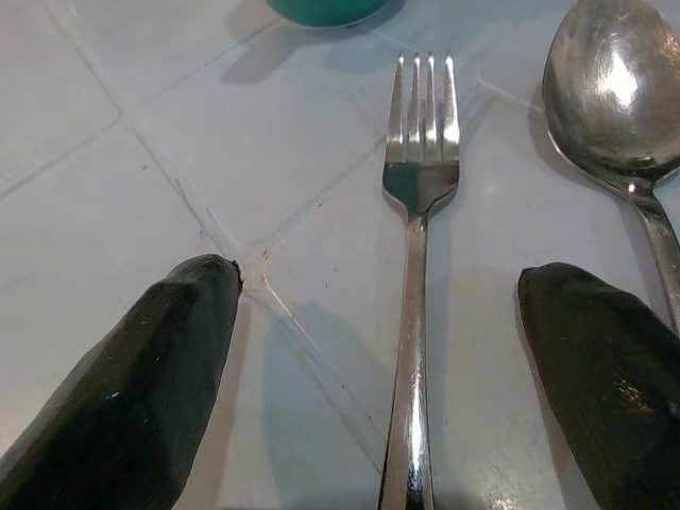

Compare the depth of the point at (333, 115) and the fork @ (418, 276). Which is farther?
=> the point at (333, 115)
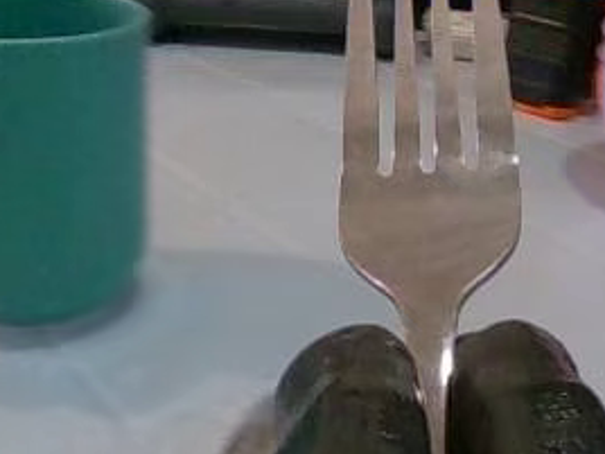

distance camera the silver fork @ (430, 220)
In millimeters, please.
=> 116 millimetres
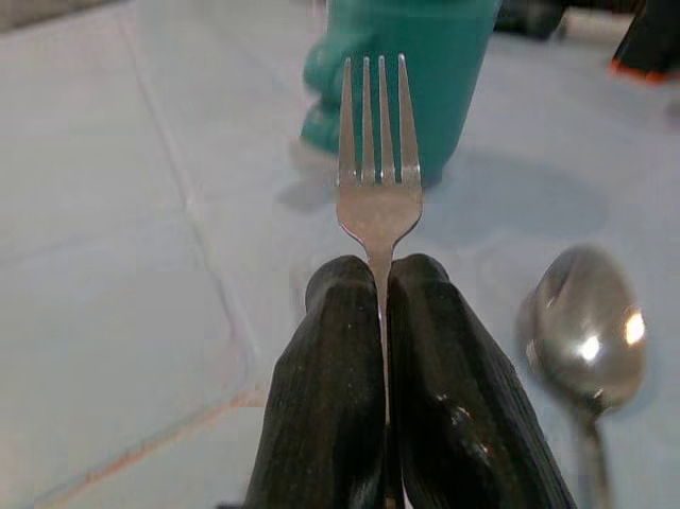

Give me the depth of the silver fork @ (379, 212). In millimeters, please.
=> 115 millimetres
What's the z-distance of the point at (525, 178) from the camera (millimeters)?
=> 250 millimetres
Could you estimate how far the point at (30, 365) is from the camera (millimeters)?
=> 136 millimetres
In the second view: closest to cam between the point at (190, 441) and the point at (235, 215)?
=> the point at (190, 441)
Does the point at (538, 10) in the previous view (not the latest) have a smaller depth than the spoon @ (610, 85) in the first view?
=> nope
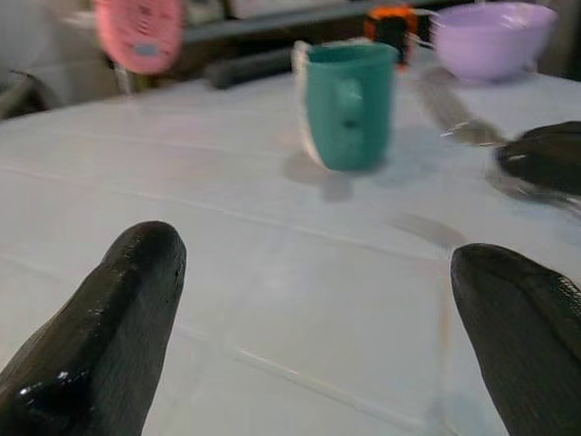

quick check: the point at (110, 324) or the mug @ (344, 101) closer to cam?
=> the point at (110, 324)
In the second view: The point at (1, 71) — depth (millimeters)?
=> 240 millimetres
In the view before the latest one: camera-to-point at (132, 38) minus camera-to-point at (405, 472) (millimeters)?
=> 335 millimetres
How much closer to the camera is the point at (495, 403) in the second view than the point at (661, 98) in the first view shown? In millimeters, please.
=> 36 millimetres
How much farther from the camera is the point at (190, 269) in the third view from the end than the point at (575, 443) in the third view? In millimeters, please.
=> 199 millimetres
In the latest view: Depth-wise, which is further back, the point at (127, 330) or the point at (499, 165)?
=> the point at (499, 165)
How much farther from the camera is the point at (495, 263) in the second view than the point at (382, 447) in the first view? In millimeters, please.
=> 23 millimetres
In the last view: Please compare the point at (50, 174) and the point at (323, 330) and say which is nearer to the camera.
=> the point at (323, 330)
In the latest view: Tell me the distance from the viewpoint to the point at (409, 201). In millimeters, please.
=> 304 millimetres
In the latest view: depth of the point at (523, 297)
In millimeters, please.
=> 72 millimetres
